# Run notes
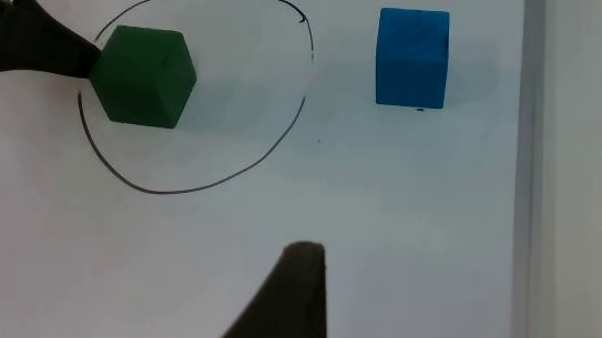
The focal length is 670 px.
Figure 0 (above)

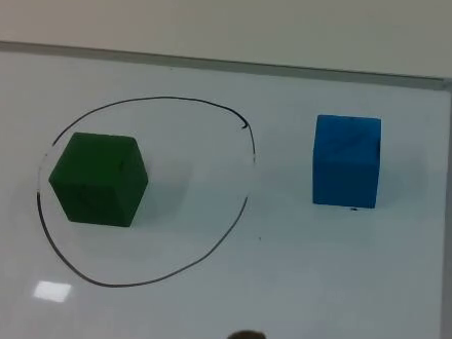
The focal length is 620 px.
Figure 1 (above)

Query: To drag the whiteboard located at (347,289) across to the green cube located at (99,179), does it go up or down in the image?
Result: up
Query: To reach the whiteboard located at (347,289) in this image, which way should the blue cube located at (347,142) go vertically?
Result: down
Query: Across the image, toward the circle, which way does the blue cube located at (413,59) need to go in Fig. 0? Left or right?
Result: left
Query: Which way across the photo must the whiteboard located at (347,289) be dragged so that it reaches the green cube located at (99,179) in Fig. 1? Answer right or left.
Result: left
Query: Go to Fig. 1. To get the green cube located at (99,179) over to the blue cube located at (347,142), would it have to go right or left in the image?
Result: right
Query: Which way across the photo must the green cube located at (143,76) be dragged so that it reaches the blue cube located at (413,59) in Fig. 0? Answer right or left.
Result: right
